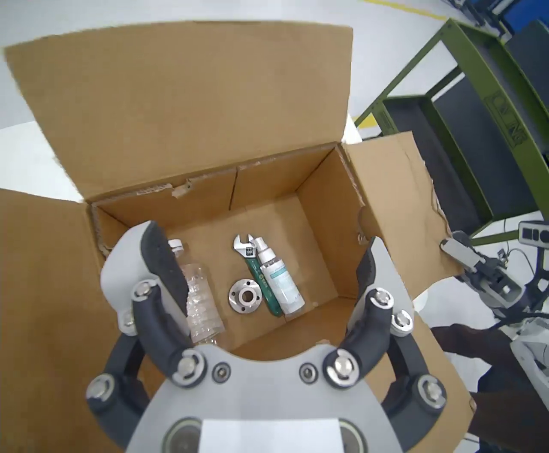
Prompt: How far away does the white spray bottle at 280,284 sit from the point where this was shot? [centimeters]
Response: 32.9

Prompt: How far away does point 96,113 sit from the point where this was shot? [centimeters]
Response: 15.3

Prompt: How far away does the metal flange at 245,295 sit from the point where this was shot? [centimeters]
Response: 33.8

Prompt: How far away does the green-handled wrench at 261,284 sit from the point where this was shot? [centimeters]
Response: 35.0

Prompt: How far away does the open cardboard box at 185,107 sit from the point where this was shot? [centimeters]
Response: 17.8

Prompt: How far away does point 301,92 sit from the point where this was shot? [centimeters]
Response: 22.1

